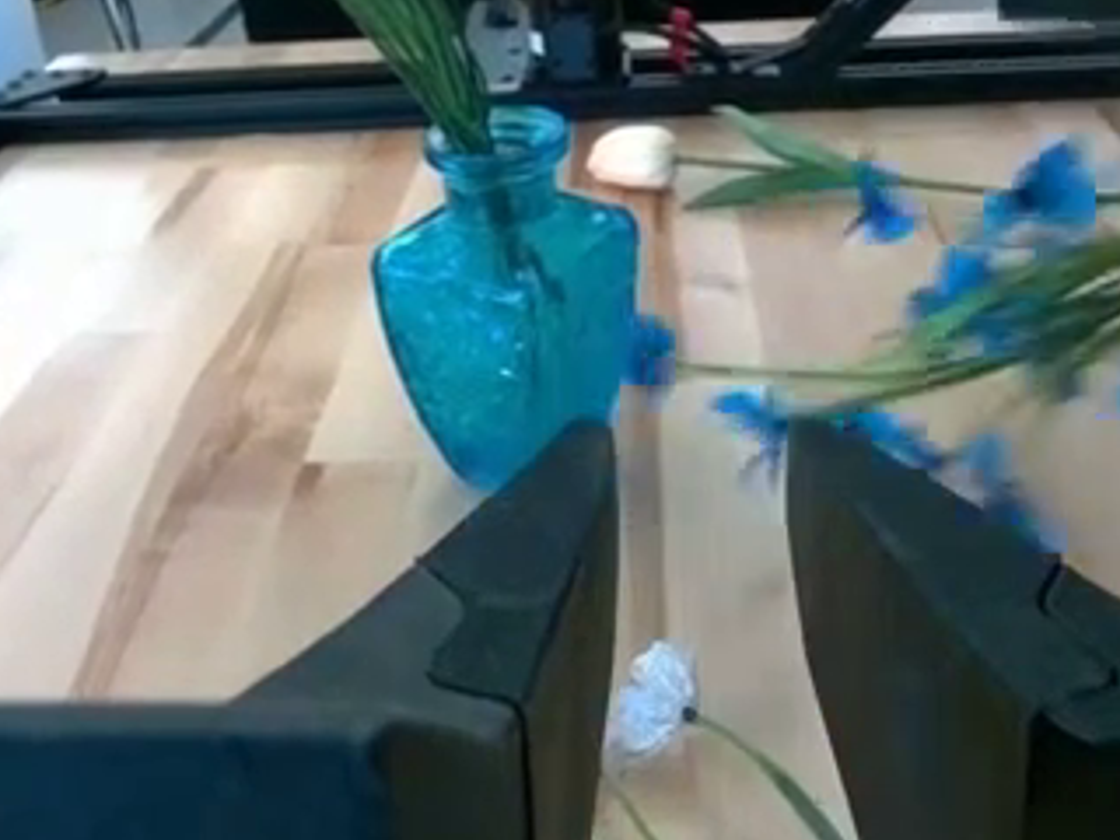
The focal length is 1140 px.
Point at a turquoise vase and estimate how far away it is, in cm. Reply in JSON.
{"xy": [509, 274], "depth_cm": 35.3}
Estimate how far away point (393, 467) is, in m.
0.414
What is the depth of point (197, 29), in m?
3.592
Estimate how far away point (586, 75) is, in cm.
68.8
